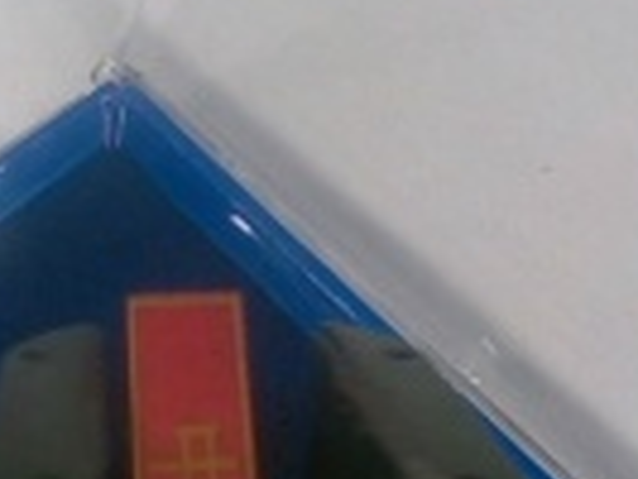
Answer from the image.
The range from the camera to the spot at (621, 155) is 18 centimetres.
The actual distance between the spot at (582, 409) and the spot at (621, 155) is close to 5 centimetres.
The distance between the camera and the spot at (477, 227) comes out to 17 centimetres.
